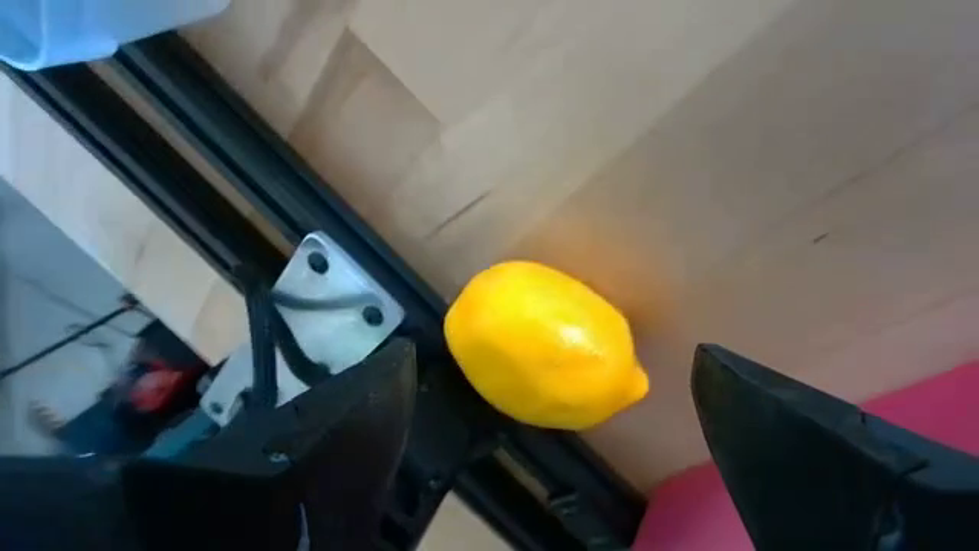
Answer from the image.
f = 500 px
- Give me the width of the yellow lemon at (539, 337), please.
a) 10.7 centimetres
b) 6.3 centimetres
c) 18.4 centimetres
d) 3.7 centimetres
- b)
